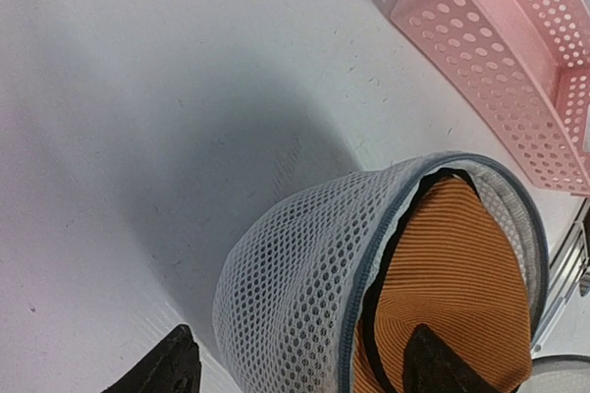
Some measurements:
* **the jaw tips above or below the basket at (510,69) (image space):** below
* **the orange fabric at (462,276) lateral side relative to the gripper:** right
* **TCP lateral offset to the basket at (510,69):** right: 15.0 cm
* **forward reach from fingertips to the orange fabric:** 3.2 cm
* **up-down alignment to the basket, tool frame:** up: 6.7 cm
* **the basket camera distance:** 20.5 cm
